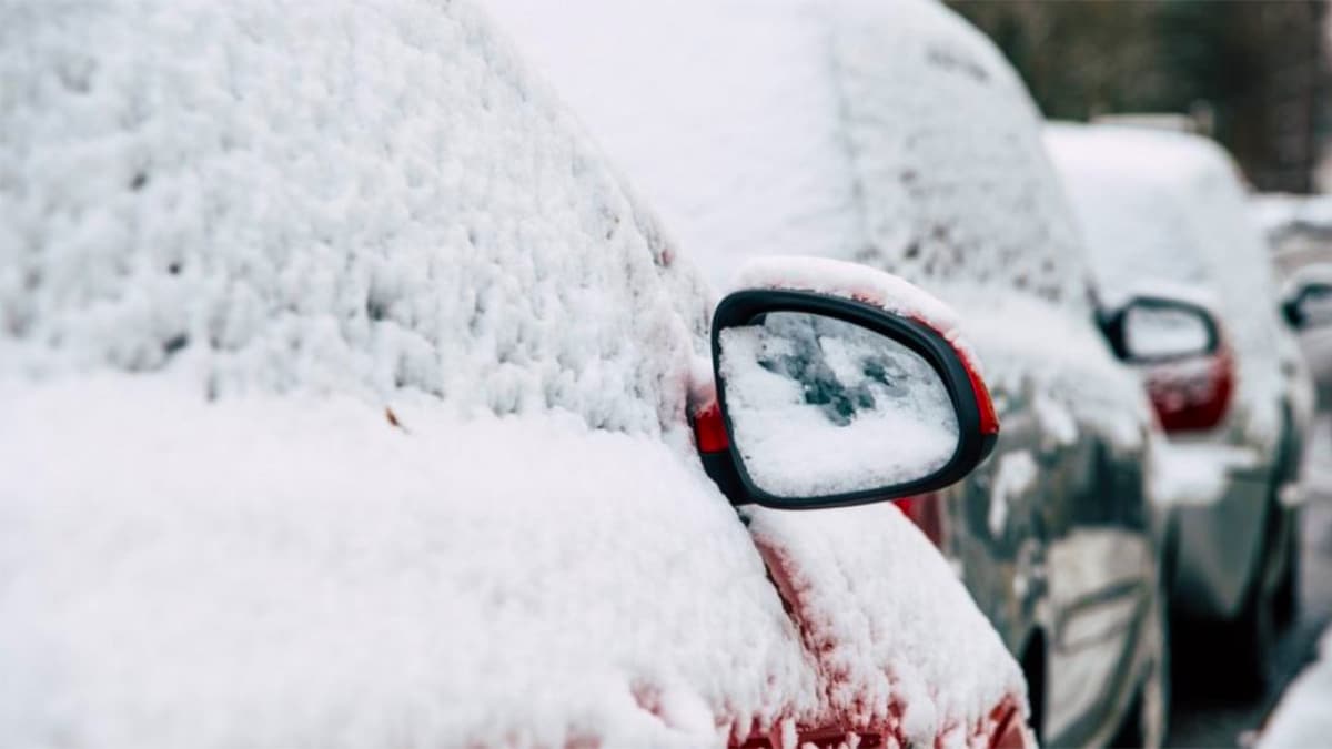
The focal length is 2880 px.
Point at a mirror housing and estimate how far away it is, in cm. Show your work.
Pixel: (875, 325)
Endpoints: (705, 405), (990, 400)
Span in pixels = sqrt((990 - 705)^2 + (405 - 400)^2) = 285 px
Real span ≈ 20.2 cm
Distance = focal length * real span / span in pixels = 2880 * 20.2 / 285 = 204.1 cm
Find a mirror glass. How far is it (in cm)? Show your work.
Pixel: (833, 405)
Endpoints: (718, 368), (955, 445)
Span in pixels = sqrt((955 - 718)^2 + (445 - 368)^2) = 249 px
Real span ≈ 17.7 cm
Distance = focal length * real span / span in pixels = 2880 * 17.7 / 249 = 204.7 cm
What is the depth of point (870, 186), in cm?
270.2
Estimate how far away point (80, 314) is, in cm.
174.5
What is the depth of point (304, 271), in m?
1.83
